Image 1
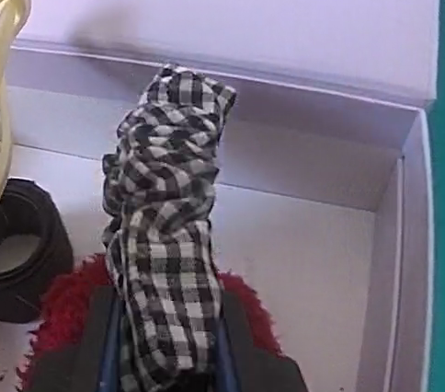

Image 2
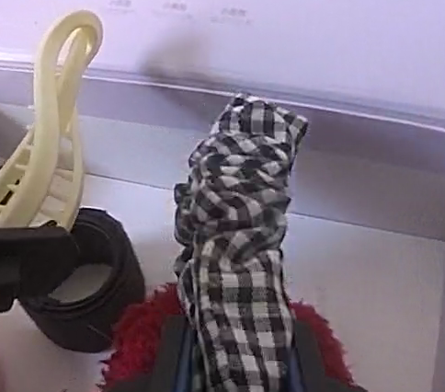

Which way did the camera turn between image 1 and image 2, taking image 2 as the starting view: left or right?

Right.

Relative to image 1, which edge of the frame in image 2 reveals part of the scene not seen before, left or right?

Left.

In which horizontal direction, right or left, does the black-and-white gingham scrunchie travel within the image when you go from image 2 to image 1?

Left.

